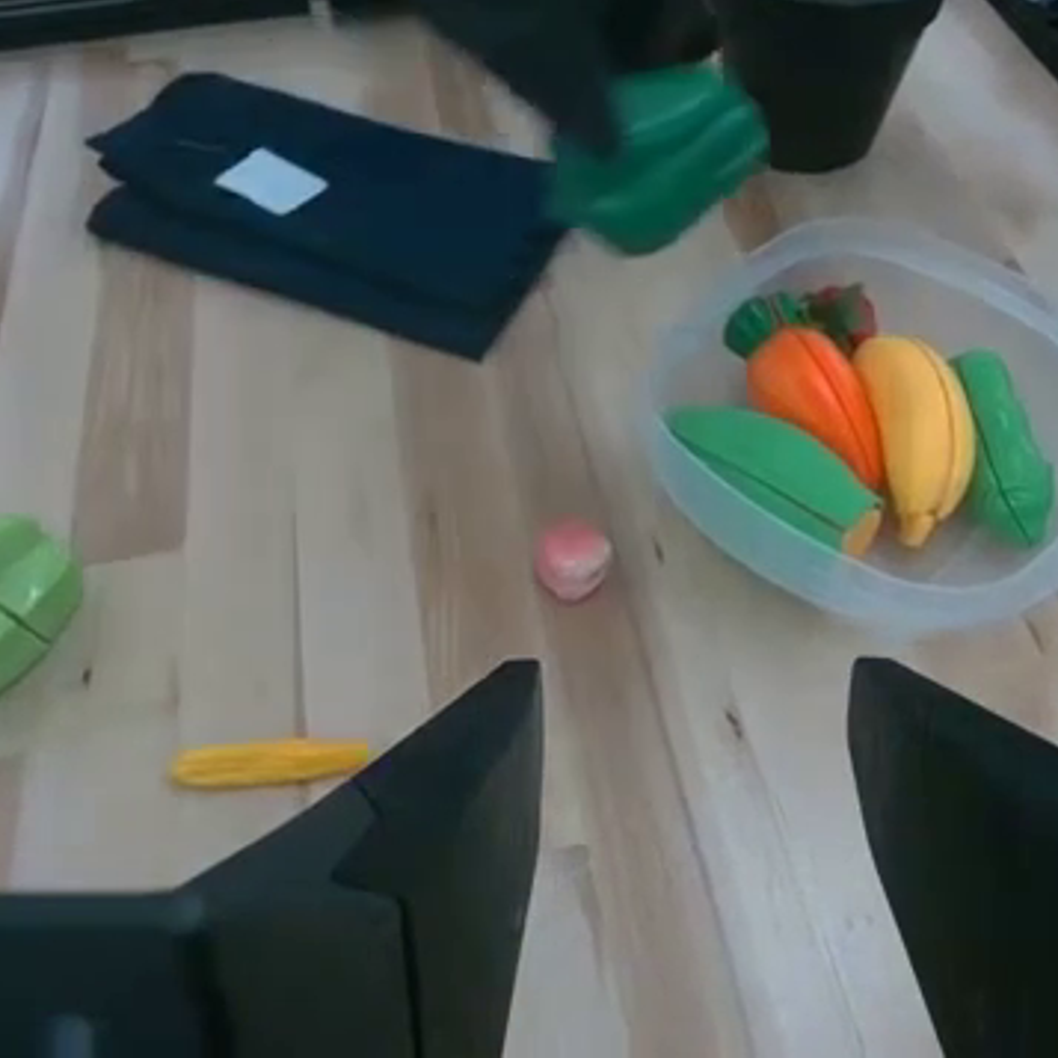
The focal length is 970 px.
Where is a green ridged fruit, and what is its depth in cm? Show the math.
Pixel: (760, 451)
Endpoints: (697, 406), (873, 538)
Apparent span = √((873 - 697)² + (538 - 406)²) = 220 px
Actual span ≈ 7.9 cm
Depth = focal length × actual span / apparent span = 970 × 7.9 / 220 = 34.8 cm
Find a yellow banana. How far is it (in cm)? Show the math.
Pixel: (917, 395)
Endpoints: (884, 444), (970, 422)
Apparent span = √((970 - 884)² + (444 - 422)²) = 89 px
Actual span ≈ 3.3 cm
Depth = focal length × actual span / apparent span = 970 × 3.3 / 89 = 36.0 cm
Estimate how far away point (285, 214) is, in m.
0.477
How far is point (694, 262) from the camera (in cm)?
47.4
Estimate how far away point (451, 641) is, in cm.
35.5
